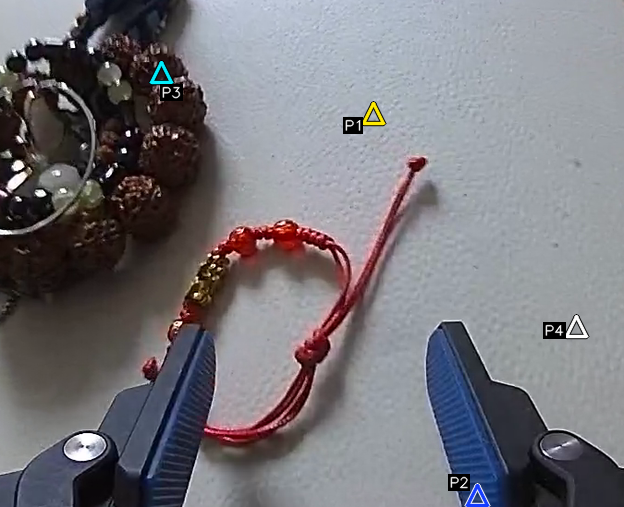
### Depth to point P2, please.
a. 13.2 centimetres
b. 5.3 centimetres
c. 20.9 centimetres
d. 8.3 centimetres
d

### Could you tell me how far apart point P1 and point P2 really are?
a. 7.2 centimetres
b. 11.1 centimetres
b

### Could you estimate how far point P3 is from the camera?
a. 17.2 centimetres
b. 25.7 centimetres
a

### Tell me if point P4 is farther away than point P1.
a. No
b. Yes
a

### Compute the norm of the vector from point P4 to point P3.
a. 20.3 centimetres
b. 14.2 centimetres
b

